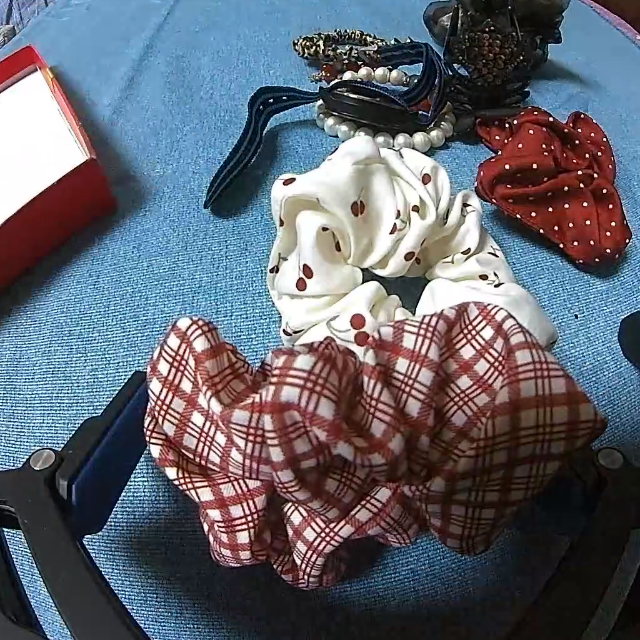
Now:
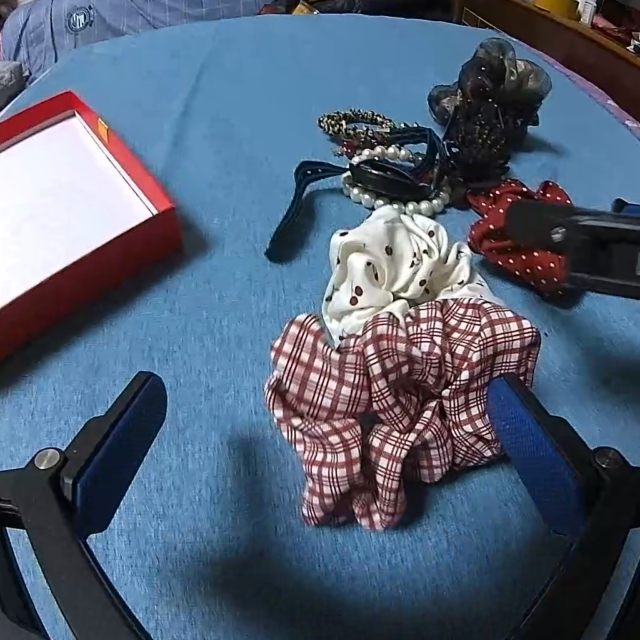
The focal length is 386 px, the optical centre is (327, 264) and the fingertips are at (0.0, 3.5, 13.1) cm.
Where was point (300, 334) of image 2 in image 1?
[181, 350]
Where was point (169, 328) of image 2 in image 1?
[91, 309]
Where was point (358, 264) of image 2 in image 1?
[307, 230]
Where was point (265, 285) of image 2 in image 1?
[204, 249]
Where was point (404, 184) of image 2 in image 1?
[392, 111]
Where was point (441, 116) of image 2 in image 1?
[440, 37]
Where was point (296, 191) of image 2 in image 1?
[250, 125]
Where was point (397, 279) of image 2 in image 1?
[372, 249]
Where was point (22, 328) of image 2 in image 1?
out of view
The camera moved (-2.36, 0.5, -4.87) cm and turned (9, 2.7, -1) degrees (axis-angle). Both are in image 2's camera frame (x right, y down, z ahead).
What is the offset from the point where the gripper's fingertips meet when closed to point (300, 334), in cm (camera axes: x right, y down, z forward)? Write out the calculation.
In image 1: (181, 350)
Lens distortion: small
Corrected for the turn = (181, 350) rotated by (-9, -2.7, 1) degrees = (150, 416)
Parallax in x = 150 - 300 = -150 px
Pixels from centre = 150 - 327 = -177 px
Depth = (focal length × move right - pixels from centre × move ahead) / parallax = (386 × (-2.36) - (-177) × (-4.87)) / (-150) = (-910.96 - 861.99) / (-150) = -1772.95 / (-150) = 11.8 cm
Right of the camera = (x - centre x) × depth / focal length = (300 - 327) × 11.8 / 386 = -0.8 cm
Down from the camera = (y - centre y) × depth / focal length = (334 - 264) × 11.8 / 386 = 2.1 cm
From the fingertips = (right, down, depth) - fingertips = (-0.8, 2.1, 11.8) - (0.0, 3.5, 13.1) = (-0.8, -1.4, -1.3) cm
Between the fingers? maybe
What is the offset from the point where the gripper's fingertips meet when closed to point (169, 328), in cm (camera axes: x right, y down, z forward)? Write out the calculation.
In image 1: (91, 309)
Lens distortion: too large to triangulate
Depth ≈ 16.7 cm
Right of the camera ≈ -7.4 cm
Down from the camera ≈ 3.0 cm
From the fingertips = (right, down, depth) - fingertips = (-7.4, 3.0, 16.7) - (0.0, 3.5, 13.1) = (-7.4, -0.5, 3.6) cm
Between the fingers? no
